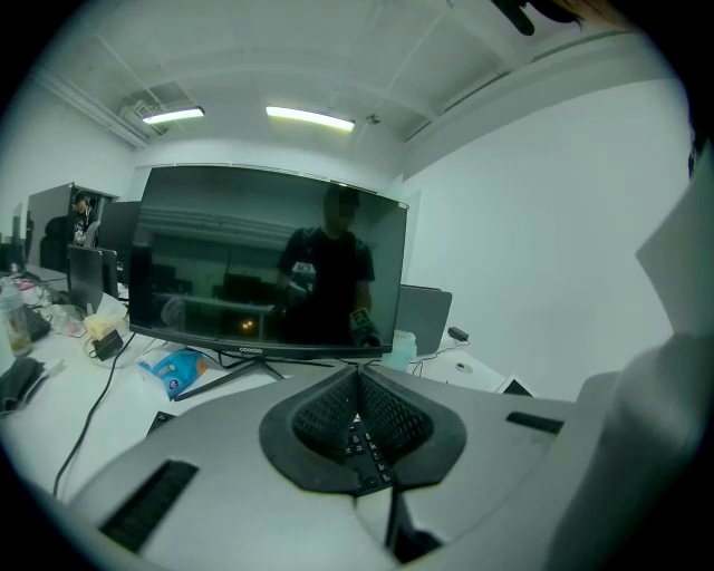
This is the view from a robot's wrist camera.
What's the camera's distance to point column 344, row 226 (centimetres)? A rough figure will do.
approximately 35 cm

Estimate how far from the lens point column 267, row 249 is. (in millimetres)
approximately 304 mm

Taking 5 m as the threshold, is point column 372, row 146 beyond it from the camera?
no

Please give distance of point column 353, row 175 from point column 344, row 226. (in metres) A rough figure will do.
approximately 3.13 m

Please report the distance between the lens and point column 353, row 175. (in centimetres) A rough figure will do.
approximately 283 cm

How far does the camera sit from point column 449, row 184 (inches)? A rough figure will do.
approximately 68 in

